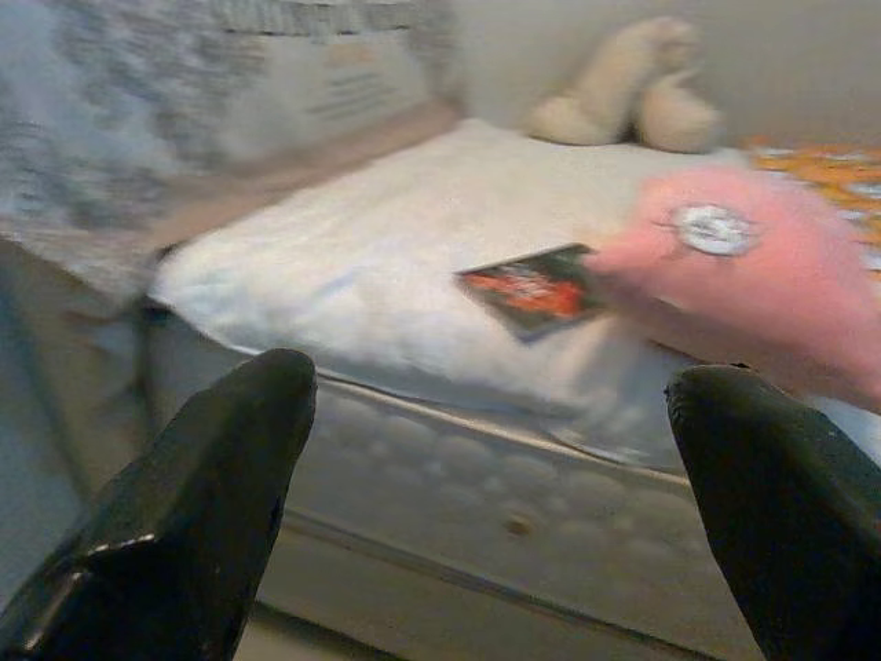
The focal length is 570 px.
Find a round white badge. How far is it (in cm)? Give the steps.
Pixel: (710, 227)
Opposite edges: (675, 229), (750, 229)
Size in pixels = 750 - 675 = 75 px
True size ≈ 6.4 cm
Depth = focal length × true size / size in pixels = 570 × 6.4 / 75 = 48.6 cm
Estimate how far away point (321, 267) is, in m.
0.69
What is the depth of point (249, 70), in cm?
88.5
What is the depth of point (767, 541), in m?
0.07
